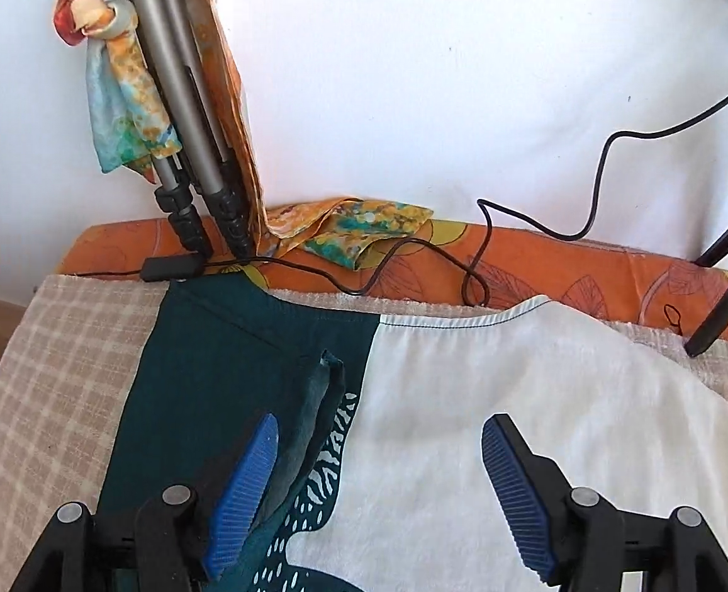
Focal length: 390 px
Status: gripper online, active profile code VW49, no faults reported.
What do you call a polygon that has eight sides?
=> An octagon
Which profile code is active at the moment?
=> The active profile code is VW49.
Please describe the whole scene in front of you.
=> A dark green and white fabric with a white-speckled patterned section is laid over a beige checked cloth, with an orange patterned cloth behind it against a white wall. Grey and black stand legs with colourful scarves around them rise at the back left, and a black cable winds across the back. Your two gripper fingers with ridged blue pads reach in from the bottom.
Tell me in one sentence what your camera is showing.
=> A dark green and white piece of fabric lies spread out between two blue-padded gripper fingers, with a black cable and the legs of a stand behind it.
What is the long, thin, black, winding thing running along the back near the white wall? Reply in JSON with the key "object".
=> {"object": "cable"}
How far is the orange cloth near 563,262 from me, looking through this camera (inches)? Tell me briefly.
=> Measured from the camera, the orange cloth near 563,262 is 10.3 in away.
